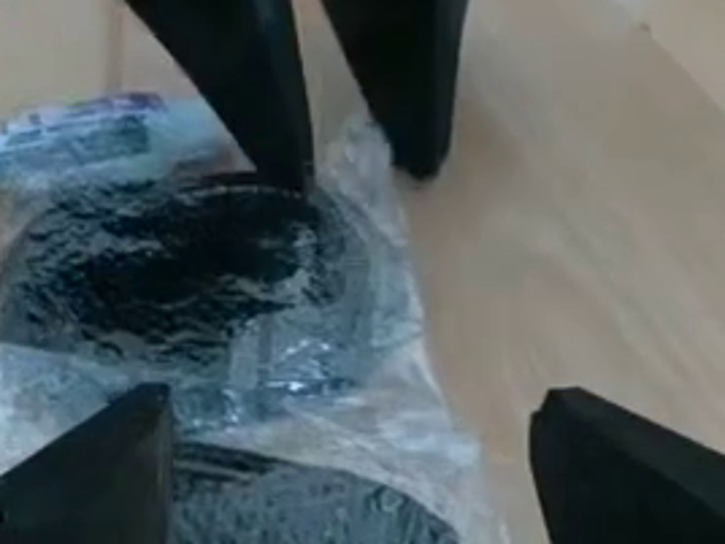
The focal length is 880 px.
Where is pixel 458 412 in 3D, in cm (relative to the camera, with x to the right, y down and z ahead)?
(1.9, 2.9, 18.7)

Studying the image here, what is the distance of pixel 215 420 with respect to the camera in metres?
0.177

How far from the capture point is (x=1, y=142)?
0.216m

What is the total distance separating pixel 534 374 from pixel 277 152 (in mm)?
76

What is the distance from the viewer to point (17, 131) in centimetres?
21.9

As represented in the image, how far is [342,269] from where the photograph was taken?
21.1cm

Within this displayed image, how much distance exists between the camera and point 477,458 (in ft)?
0.584

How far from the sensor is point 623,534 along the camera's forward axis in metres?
0.088

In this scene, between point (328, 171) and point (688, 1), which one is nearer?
point (328, 171)

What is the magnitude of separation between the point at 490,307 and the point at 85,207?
0.104 metres

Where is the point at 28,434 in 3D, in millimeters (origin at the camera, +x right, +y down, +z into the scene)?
(-67, 32, 170)

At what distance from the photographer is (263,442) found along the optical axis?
0.174m

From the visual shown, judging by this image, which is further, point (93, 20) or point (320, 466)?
point (93, 20)

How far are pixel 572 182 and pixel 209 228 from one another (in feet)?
0.338

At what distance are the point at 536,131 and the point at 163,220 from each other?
0.119 metres

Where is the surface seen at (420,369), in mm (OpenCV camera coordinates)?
(12, 21, 195)

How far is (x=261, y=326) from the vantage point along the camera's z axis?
0.639 feet

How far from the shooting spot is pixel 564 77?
11.79 inches

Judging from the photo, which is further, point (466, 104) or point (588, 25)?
point (588, 25)

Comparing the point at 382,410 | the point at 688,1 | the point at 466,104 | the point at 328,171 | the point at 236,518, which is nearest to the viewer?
the point at 236,518

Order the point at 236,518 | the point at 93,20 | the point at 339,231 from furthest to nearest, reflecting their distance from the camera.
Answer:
the point at 93,20 → the point at 339,231 → the point at 236,518

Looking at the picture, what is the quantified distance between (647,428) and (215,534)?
0.277 feet

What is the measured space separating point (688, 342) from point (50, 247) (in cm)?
15.1
